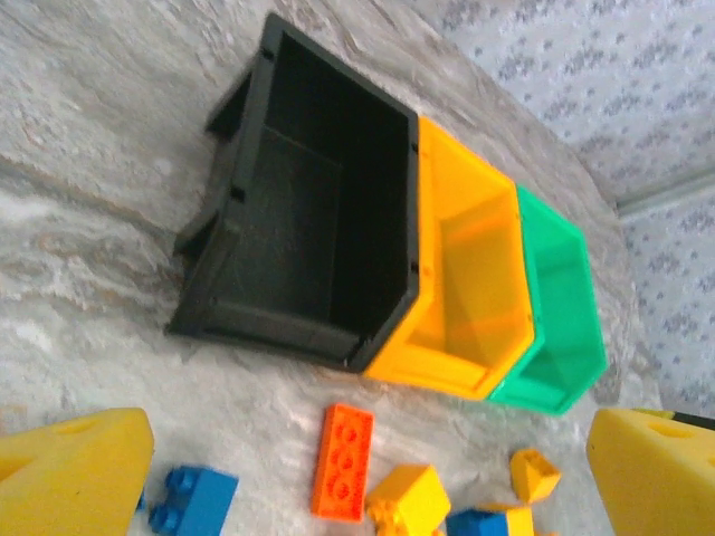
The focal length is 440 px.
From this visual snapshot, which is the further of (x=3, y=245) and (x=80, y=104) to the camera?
(x=80, y=104)

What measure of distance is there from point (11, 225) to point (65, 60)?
10.3cm

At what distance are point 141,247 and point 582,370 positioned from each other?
0.375 m

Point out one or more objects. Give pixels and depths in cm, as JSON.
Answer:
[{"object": "blue brick", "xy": [190, 499], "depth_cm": 19.1}, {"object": "red-orange brick", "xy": [344, 461], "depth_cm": 27.2}, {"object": "black bin", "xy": [302, 190], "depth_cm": 32.2}]

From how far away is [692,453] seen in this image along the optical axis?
68 mm

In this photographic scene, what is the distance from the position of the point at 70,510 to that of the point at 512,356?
30.0 centimetres

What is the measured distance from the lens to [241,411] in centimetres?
24.8

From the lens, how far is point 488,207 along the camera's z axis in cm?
38.1

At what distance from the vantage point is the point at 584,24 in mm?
529

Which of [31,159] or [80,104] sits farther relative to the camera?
[80,104]

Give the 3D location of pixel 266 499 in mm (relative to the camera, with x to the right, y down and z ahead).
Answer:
(-54, 129, 242)

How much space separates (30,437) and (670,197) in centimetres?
95.7

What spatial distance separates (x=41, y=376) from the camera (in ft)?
0.638

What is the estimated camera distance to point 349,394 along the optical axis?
0.299 metres

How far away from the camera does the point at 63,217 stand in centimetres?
21.8

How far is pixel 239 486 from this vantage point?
23.5cm

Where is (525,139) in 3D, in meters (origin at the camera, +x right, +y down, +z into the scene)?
(0.232, -0.185, 0.621)

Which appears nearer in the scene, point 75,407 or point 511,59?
point 75,407
